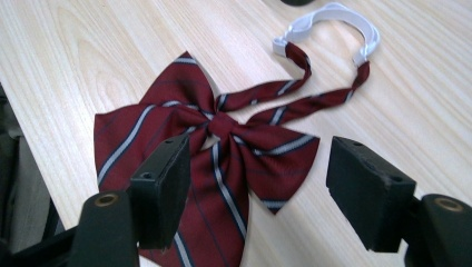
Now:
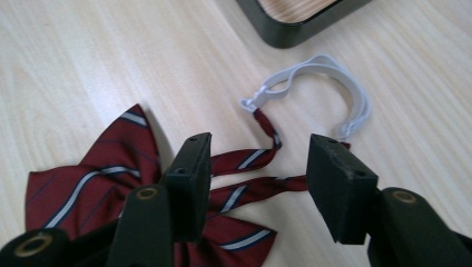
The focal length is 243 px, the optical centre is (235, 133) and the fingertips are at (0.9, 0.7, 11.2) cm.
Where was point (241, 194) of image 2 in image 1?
[283, 112]
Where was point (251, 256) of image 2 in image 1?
[299, 158]
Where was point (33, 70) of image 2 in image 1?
[94, 39]
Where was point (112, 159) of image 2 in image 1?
[168, 96]
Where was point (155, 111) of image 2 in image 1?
[199, 59]
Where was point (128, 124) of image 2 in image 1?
[178, 69]
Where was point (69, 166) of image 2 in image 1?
[130, 106]
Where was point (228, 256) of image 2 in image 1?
[276, 162]
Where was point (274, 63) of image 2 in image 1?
[294, 17]
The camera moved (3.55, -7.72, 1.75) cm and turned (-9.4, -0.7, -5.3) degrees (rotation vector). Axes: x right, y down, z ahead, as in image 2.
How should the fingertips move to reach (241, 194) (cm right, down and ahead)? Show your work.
Same point in image 1: (283, 112)
Lens distortion: small
Without the rotation = (283, 112) rotated by (9.4, 0.7, 5.3) degrees = (291, 76)
Parallax in y = 76 − 194 = -118 px
Pixels from centre = 76 − 133 = -57 px
Depth = (focal length × move down − pixels from centre × move ahead) ÷ parallax = (243 × (-7.72) − (-57) × 1.75) ÷ (-118) = (-1875.96 − (-99.75)) ÷ (-118) = -1776.21 ÷ (-118) = 15.1 cm
Right of the camera = (x − centre x) × depth ÷ focal length = (241 − 235) × 15.1 ÷ 243 = 0.4 cm
Down from the camera = (y − centre y) × depth ÷ focal length = (194 − 133) × 15.1 ÷ 243 = 3.8 cm
Offset = (right, down, depth) − fingertips = (0.4, 3.8, 15.1) − (0.9, 0.7, 11.2) = (-0.5, 3.1, 3.9) cm
Would closing now pinch that exact spot? no
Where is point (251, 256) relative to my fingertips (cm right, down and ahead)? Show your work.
Same point in image 1: (299, 158)
Lens distortion: small
Without the rotation = (299, 158) rotated by (9.4, 0.7, 5.3) degrees = (301, 124)
Parallax in y = 124 − 256 = -132 px
Pixels from centre = 124 − 133 = -9 px
Depth = (focal length × move down − pixels from centre × move ahead) ÷ parallax = (243 × (-7.72) − (-9) × 1.75) ÷ (-132) = (-1875.96 − (-15.75)) ÷ (-132) = -1860.21 ÷ (-132) = 14.1 cm
Right of the camera = (x − centre x) × depth ÷ focal length = (251 − 235) × 14.1 ÷ 243 = 0.9 cm
Down from the camera = (y − centre y) × depth ÷ focal length = (256 − 133) × 14.1 ÷ 243 = 7.1 cm
Offset = (right, down, depth) − fingertips = (0.9, 7.1, 14.1) − (0.9, 0.7, 11.2) = (0.0, 6.4, 2.9) cm
Would closing now pinch that exact spot? no
